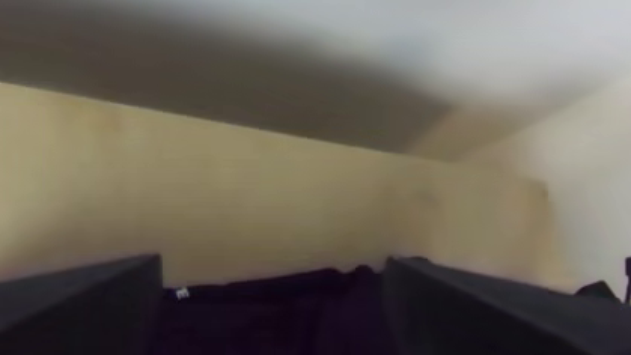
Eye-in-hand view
Along the viewing direction, how far away is the spot at [273, 242]?
A: 13.5 inches
B: 26.7 inches
C: 6.8 inches
D: 52.7 inches
A
what depth is the spot at [563, 2] at
A: 23.2 inches
B: 12.0 inches
A
closest to cam between the spot at [606, 220] and the spot at [493, 239]?
A: the spot at [606, 220]
B: the spot at [493, 239]
B
What distance is the spot at [360, 295] from the camera at?
A: 40.7 inches
B: 24.2 inches
C: 14.4 inches
C
From the camera, how far is the spot at [414, 212]?
A: 9.6 inches
B: 18.0 inches
B
Estimate depth: the spot at [304, 259].
A: 8.6 inches
B: 14.0 inches
B
How far does the spot at [493, 239] sit from the spot at [414, 212]?
A: 5.2 inches
B: 1.4 inches
C: 2.7 inches
A
